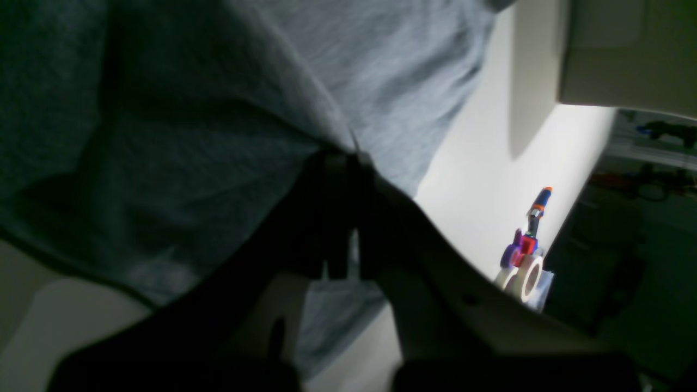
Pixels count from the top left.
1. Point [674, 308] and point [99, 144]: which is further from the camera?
Point [674, 308], I'd say.
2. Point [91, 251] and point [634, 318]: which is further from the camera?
Point [634, 318], I'd say.
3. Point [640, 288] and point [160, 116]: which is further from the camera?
Point [640, 288], I'd say.
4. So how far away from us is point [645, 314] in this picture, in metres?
Somewhere near 2.93 m.
